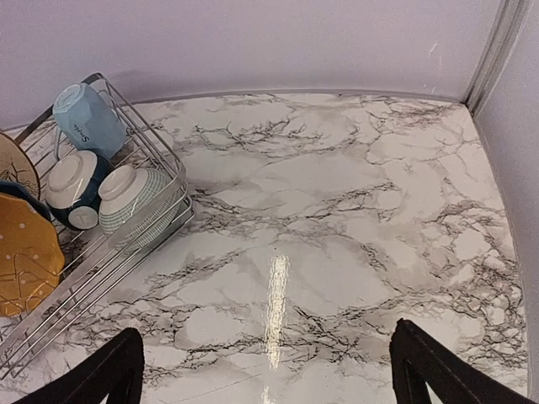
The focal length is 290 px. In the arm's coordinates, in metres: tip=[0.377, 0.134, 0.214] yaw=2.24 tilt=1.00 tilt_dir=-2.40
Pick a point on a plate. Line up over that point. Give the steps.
Plate: pixel (32, 261)
Going straight down, the gripper lands at: (287, 352)
Error right in the picture ≈ -0.310 m
Error up in the picture ≈ 0.077 m
Picture right, in the arm's axes = (cos(yaw), sin(yaw)) = (cos(2.24), sin(2.24)) = (-0.620, 0.784)
Picture up, in the arm's axes = (-sin(yaw), cos(yaw)) = (-0.784, -0.620)
Move = error right * picture right + error up * picture up = -0.310 * (-0.620, 0.784) + 0.077 * (-0.784, -0.620) = (0.132, -0.291) m
Goal = tip + move = (0.377, 0.134) + (0.132, -0.291) = (0.509, -0.157) m
Distance to move = sqrt(0.132^2 + (-0.291)^2) = 0.320 m
Lined up already (within 0.02 m)? 0.320 >= 0.02, so no
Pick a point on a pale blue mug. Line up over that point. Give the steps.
Pale blue mug: pixel (88, 122)
Going straight down, the gripper lands at: (287, 352)
Error right in the picture ≈ -0.248 m
Error up in the picture ≈ 0.261 m
Picture right, in the arm's axes = (cos(yaw), sin(yaw)) = (cos(2.24), sin(2.24)) = (-0.620, 0.784)
Picture up, in the arm's axes = (-sin(yaw), cos(yaw)) = (-0.784, -0.620)
Move = error right * picture right + error up * picture up = -0.248 * (-0.620, 0.784) + 0.261 * (-0.784, -0.620) = (-0.051, -0.356) m
Goal = tip + move = (0.377, 0.134) + (-0.051, -0.356) = (0.326, -0.222) m
Distance to move = sqrt((-0.051)^2 + (-0.356)^2) = 0.360 m
Lined up already (within 0.02 m)? 0.360 >= 0.02, so no
